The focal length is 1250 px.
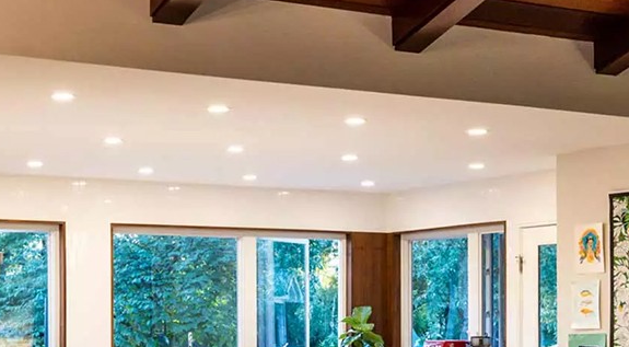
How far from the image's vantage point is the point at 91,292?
29.6 ft

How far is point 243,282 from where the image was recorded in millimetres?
9965

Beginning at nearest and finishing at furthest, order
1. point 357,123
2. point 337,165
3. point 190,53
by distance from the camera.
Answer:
point 190,53 → point 357,123 → point 337,165

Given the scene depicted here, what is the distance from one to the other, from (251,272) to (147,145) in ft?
8.87

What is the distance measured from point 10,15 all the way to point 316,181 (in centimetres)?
482

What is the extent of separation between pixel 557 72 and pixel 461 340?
11.3ft

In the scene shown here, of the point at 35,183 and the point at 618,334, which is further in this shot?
the point at 35,183

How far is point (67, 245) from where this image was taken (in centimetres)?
896

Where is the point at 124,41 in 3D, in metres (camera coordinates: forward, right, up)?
(5.22, -0.80, 0.55)

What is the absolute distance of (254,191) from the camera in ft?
32.4

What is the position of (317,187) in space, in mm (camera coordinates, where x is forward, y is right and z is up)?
(10040, 24, -115)

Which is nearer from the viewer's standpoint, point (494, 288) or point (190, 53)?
point (190, 53)

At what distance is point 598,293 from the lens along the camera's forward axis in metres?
7.62

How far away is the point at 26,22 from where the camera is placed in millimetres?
4988

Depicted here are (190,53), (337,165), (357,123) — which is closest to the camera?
(190,53)

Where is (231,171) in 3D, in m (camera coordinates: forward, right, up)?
(8.89, -0.59, 0.02)

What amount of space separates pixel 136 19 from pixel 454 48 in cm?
168

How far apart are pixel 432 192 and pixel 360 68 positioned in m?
4.23

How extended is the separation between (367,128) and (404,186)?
3.08 m

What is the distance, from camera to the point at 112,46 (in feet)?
17.0

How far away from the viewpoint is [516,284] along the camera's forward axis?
901 centimetres

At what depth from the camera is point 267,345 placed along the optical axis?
10065 mm
